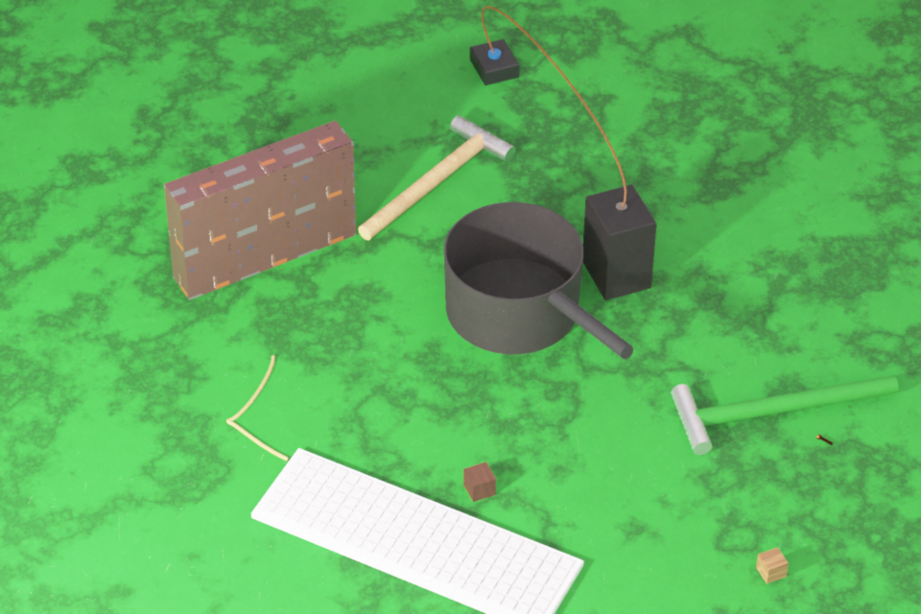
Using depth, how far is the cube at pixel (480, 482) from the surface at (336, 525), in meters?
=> 0.20
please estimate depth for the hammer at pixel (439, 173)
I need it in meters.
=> 4.02
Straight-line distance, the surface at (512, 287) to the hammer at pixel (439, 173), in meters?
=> 0.25
